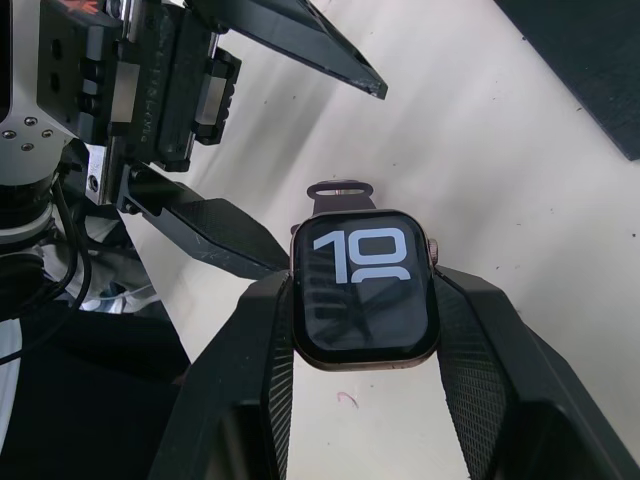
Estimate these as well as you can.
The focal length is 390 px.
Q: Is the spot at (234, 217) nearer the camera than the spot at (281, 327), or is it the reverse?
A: spot at (281, 327)
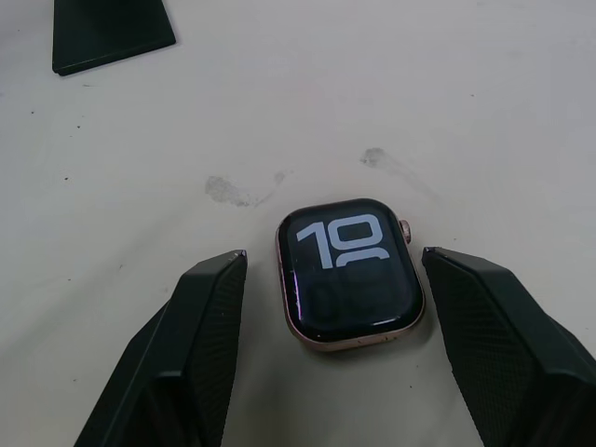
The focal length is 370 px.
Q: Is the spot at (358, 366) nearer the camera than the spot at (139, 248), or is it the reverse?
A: spot at (358, 366)
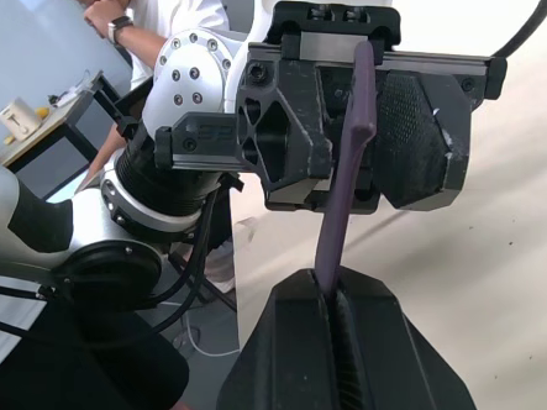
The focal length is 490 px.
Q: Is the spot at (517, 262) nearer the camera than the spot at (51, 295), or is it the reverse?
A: spot at (517, 262)
